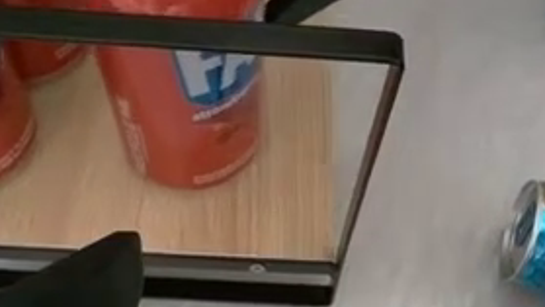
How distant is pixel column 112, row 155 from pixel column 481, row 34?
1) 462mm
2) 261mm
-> 2)
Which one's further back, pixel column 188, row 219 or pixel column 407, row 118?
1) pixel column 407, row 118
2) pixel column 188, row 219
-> 1)
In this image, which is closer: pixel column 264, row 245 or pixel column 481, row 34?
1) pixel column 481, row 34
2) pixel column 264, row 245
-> 2)
